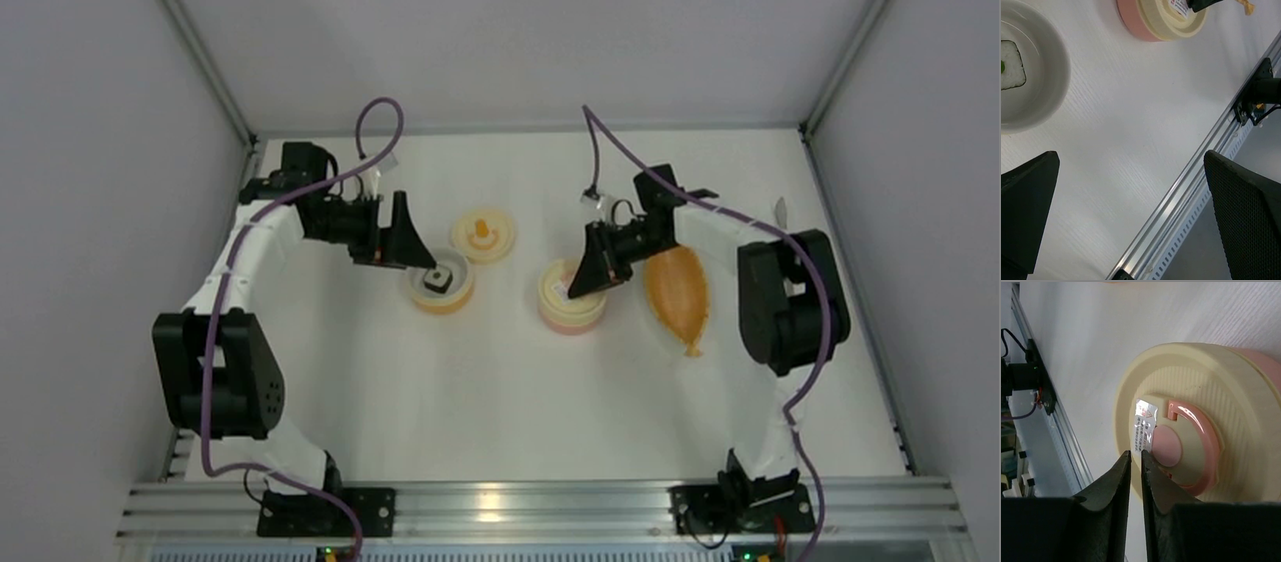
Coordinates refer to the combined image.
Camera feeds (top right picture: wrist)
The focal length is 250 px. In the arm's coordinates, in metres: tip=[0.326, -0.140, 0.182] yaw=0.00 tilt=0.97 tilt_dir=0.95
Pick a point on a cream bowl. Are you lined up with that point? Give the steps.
Cream bowl: pixel (1040, 30)
Spot straight below the gripper: (1031, 127)
Error right in the image ≈ -0.002 m
Error up in the image ≈ 0.094 m
Image right, in the arm's axes = (cos(yaw), sin(yaw)) = (cos(0.00), sin(0.00)) = (1.000, 0.000)
Image up, in the arm's axes = (-sin(yaw), cos(yaw)) = (0.000, 1.000)
Move = error right × image right + error up × image up = -0.002 × (1.000, 0.000) + 0.094 × (0.000, 1.000) = (-0.002, 0.094) m
Goal = tip + move = (0.326, -0.140) + (-0.002, 0.094) = (0.324, -0.046) m
Length of the move = √((-0.002)² + 0.094²) = 0.094 m
Lined up (within 0.02 m)? 0.094 ≥ 0.02, so no
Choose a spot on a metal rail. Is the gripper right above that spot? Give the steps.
Metal rail: pixel (1186, 177)
Spot straight below the gripper: (1031, 127)
Error right in the image ≈ 0.299 m
Error up in the image ≈ -0.131 m
Image right, in the arm's axes = (cos(yaw), sin(yaw)) = (cos(0.00), sin(0.00)) = (1.000, 0.000)
Image up, in the arm's axes = (-sin(yaw), cos(yaw)) = (0.000, 1.000)
Move = error right × image right + error up × image up = 0.299 × (1.000, 0.000) + (-0.131) × (0.000, 1.000) = (0.299, -0.131) m
Goal = tip + move = (0.326, -0.140) + (0.299, -0.131) = (0.625, -0.271) m
Length of the move = √(0.299² + (-0.131)²) = 0.326 m
Lined up (within 0.02 m)? 0.326 ≥ 0.02, so no
